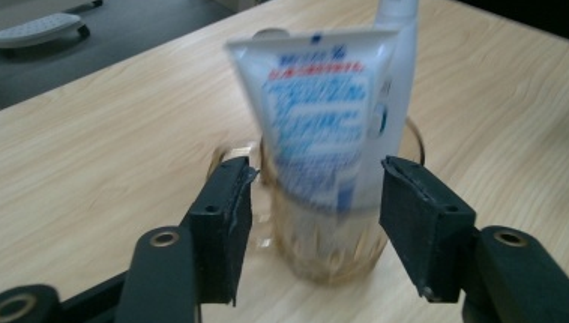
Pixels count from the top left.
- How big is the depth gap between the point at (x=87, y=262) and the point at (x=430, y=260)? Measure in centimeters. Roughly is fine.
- 15 centimeters.
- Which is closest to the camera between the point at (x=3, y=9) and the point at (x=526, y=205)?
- The point at (x=526, y=205).
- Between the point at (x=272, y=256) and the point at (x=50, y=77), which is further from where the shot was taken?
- The point at (x=50, y=77).
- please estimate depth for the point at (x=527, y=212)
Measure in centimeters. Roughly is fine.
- 24 centimeters.
